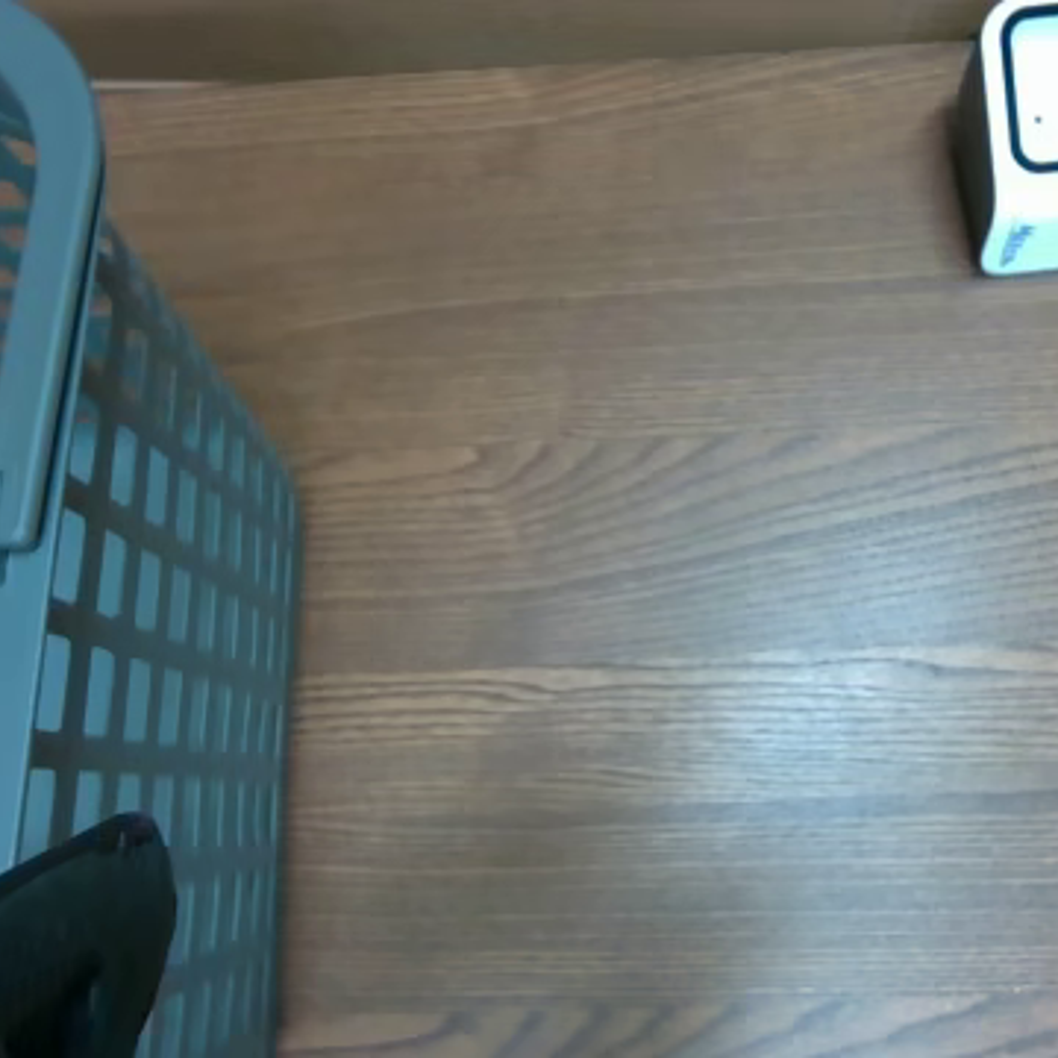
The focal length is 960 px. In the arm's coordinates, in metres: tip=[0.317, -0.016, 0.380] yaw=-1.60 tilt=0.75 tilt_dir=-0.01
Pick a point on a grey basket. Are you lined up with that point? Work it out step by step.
Grey basket: pixel (10, 524)
Spot straight below the gripper: (666, 829)
Gap right in the image ~ -0.156 m
Gap up in the image ~ 0.069 m
Image right, in the arm's axes = (cos(yaw), sin(yaw)) = (cos(-1.60), sin(-1.60)) = (-0.029, -1.000)
Image up, in the arm's axes = (-sin(yaw), cos(yaw)) = (1.000, -0.029)
Move = gap right * image right + gap up * image up = -0.156 * (-0.029, -1.000) + 0.069 * (1.000, -0.029) = (0.074, 0.154) m
Target = tip + move = (0.317, -0.016) + (0.074, 0.154) = (0.391, 0.138) m
Distance to move = sqrt(0.074**2 + 0.154**2) = 0.171 m
Lined up (within 0.02 m)? 0.171 >= 0.02, so no
